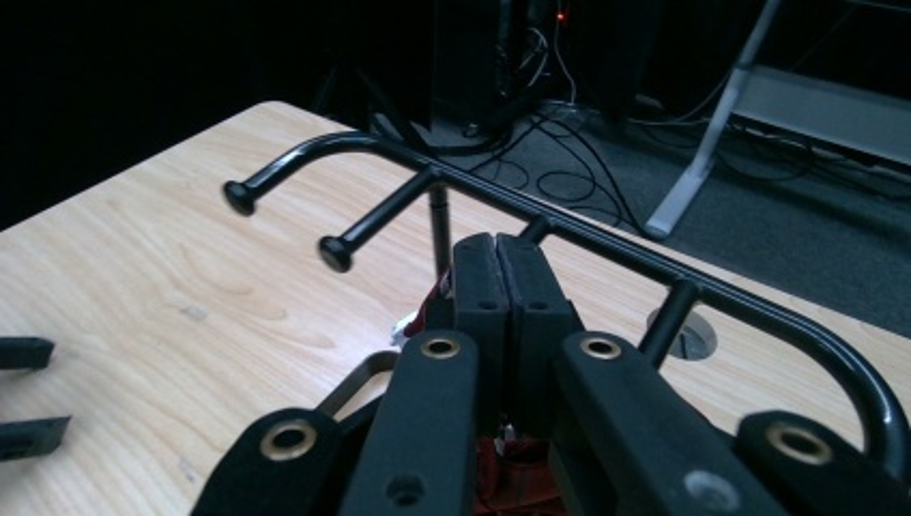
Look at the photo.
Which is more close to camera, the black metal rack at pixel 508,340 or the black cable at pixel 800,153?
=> The nearer one is the black metal rack.
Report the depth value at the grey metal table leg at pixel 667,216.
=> 136.6 cm, roughly.
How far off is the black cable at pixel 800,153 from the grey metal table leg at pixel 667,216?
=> ~71.1 cm
